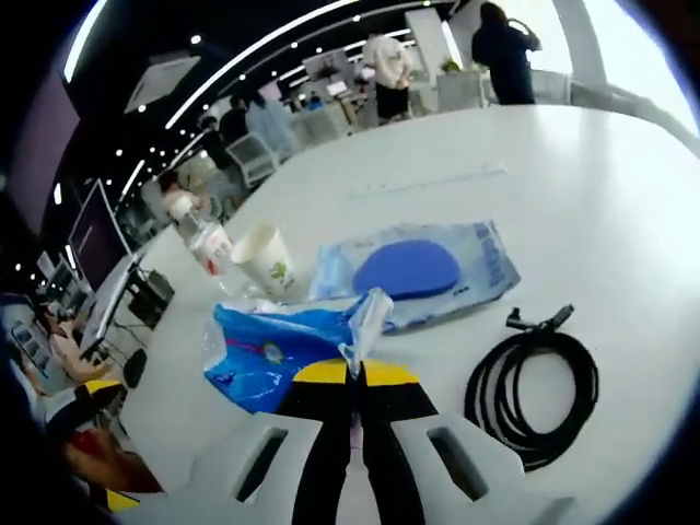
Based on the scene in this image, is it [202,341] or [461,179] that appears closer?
[202,341]

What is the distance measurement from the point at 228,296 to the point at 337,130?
237.9 cm

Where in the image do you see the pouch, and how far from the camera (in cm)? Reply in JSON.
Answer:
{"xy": [421, 273], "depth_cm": 22.3}

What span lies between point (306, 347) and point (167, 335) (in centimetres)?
41.9

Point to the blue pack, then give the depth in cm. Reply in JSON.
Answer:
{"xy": [273, 352], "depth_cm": 14.1}

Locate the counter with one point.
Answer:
[613,186]

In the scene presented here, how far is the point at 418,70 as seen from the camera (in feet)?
11.782

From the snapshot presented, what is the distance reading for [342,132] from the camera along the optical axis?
2.240 meters

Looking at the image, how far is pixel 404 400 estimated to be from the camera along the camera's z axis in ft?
0.238

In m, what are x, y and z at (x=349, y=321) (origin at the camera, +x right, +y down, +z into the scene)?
(-0.003, 0.035, 0.126)

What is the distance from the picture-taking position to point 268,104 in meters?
2.131

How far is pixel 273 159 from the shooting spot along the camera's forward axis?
211.2 cm

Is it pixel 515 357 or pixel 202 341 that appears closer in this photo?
pixel 515 357

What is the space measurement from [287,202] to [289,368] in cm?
48.5

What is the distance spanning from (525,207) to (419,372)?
25.1 cm

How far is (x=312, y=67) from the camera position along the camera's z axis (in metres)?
2.209

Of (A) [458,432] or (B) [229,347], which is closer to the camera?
(A) [458,432]

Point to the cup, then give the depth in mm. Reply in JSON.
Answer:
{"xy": [266, 260], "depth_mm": 251}

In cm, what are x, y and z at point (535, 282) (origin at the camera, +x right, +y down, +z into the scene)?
(17.3, 2.3, 17.2)

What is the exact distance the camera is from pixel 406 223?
312 mm

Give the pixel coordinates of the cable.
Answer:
(533,383)

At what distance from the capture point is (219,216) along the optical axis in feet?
7.418
